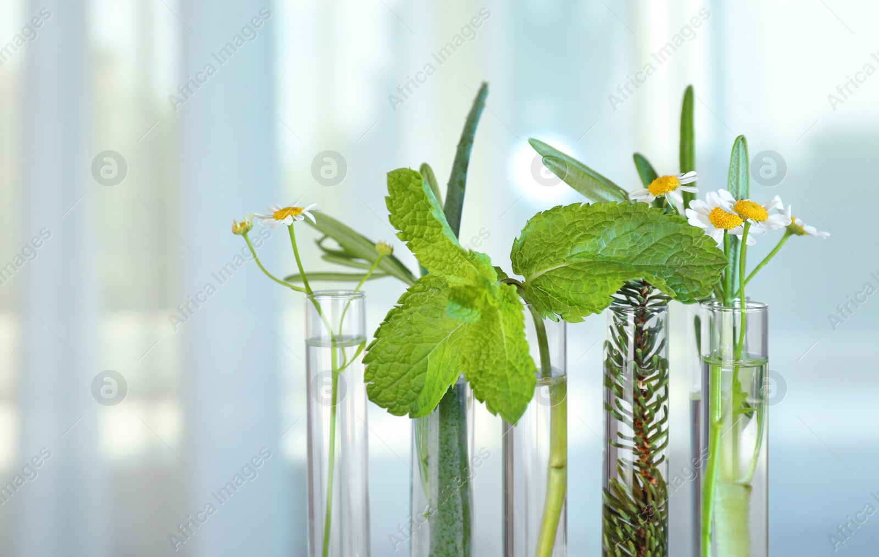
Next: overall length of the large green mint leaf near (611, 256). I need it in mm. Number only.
50
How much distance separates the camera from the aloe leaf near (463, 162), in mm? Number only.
238
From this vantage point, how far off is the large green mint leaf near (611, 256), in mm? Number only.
194
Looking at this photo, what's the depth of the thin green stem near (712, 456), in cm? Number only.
20.8
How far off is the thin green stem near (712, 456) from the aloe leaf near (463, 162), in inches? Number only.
4.2
